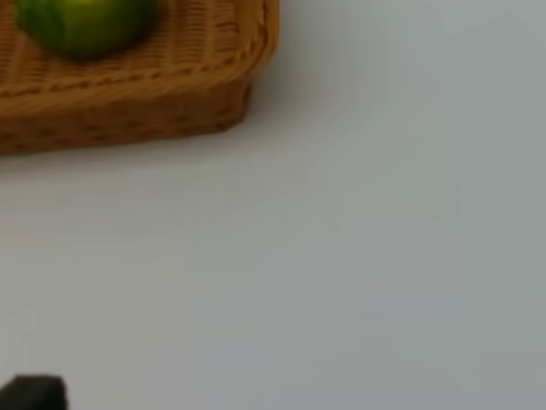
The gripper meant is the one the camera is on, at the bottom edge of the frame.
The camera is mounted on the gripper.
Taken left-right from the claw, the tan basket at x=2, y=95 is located 7.2 inches to the left.
